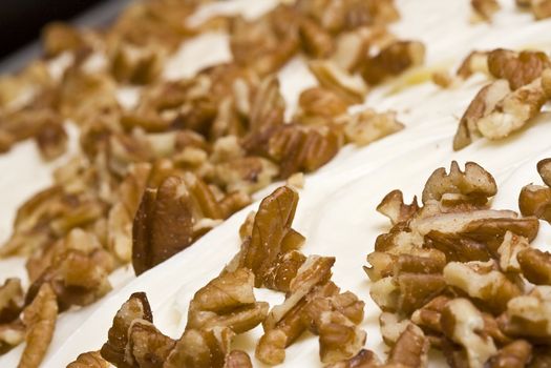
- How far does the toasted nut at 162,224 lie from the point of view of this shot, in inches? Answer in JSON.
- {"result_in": 9.0}
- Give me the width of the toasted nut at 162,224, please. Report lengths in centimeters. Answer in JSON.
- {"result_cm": 0.9}
